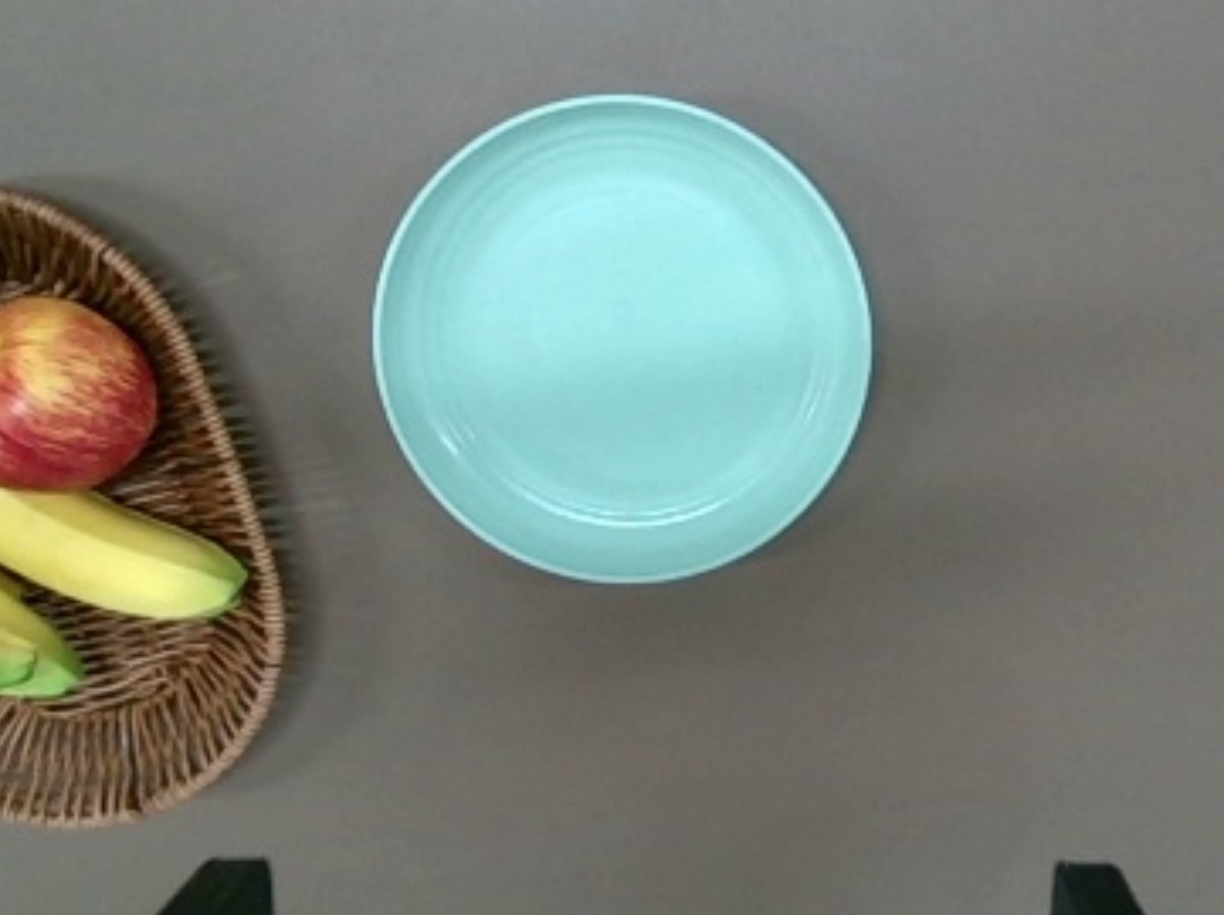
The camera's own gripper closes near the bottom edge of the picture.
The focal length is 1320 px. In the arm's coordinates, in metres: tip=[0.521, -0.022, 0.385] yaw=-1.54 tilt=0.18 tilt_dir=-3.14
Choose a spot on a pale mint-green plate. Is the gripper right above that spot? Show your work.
Pale mint-green plate: at (622, 343)
Where the gripper would land: (727, 299)
Gap right in the picture ≈ -0.044 m
Gap up in the picture ≈ -0.017 m
Picture right, in the arm's axes = (cos(yaw), sin(yaw)) = (cos(-1.54), sin(-1.54)) = (0.031, -1.000)
Picture up, in the arm's axes = (-sin(yaw), cos(yaw)) = (1.000, 0.031)
Move = gap right × picture right + gap up × picture up = -0.044 × (0.031, -1.000) + (-0.017) × (1.000, 0.031) = (-0.018, 0.043) m
Target = tip + move = (0.521, -0.022) + (-0.018, 0.043) = (0.503, 0.021) m
Length of the move = √((-0.018)² + 0.043²) = 0.047 m
Lined up (within 0.02 m)? 0.047 ≥ 0.02, so no
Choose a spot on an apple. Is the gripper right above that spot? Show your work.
Apple: at (42, 404)
Where the gripper would land: (727, 299)
Gap right in the picture ≈ -0.249 m
Gap up in the picture ≈ -0.019 m
Picture right, in the arm's axes = (cos(yaw), sin(yaw)) = (cos(-1.54), sin(-1.54)) = (0.031, -1.000)
Picture up, in the arm's axes = (-sin(yaw), cos(yaw)) = (1.000, 0.031)
Move = gap right × picture right + gap up × picture up = -0.249 × (0.031, -1.000) + (-0.019) × (1.000, 0.031) = (-0.027, 0.248) m
Target = tip + move = (0.521, -0.022) + (-0.027, 0.248) = (0.494, 0.226) m
Length of the move = √((-0.027)² + 0.248²) = 0.249 m
Lined up (within 0.02 m)? 0.249 ≥ 0.02, so no
